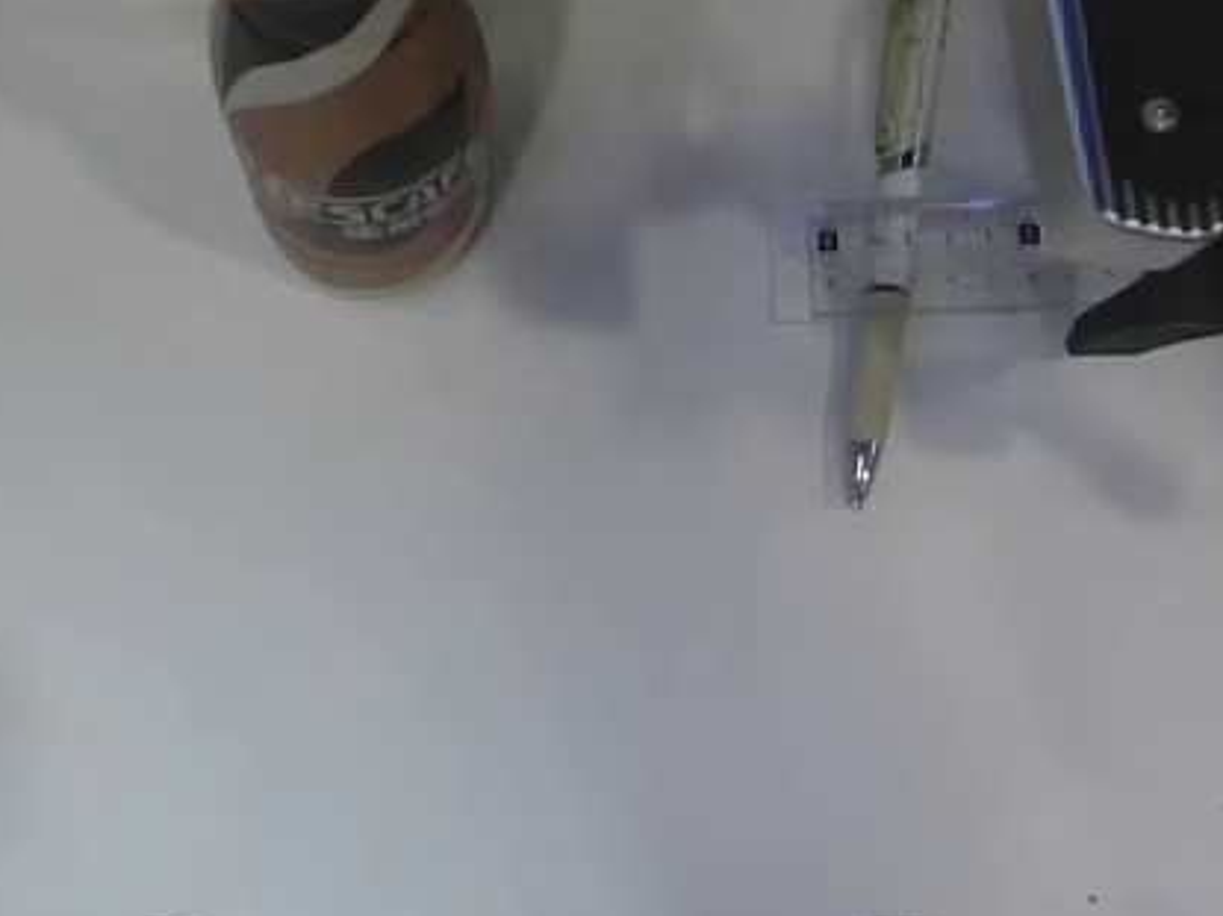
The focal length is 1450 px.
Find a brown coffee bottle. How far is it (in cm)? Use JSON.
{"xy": [358, 92], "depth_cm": 26.8}
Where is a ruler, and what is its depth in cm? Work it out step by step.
Position in the image: (985, 257)
Opposite edges: (950, 203), (955, 312)
Size in the image = sqrt((955 - 950)^2 + (312 - 203)^2) = 109 px
Physical size: about 2.8 cm
Depth = focal length * physical size / size in the image = 1450 * 2.8 / 109 = 37.2 cm
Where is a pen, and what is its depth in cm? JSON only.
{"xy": [906, 125], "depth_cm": 36.6}
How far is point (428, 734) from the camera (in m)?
0.36
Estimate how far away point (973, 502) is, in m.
0.36
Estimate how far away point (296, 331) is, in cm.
36.6
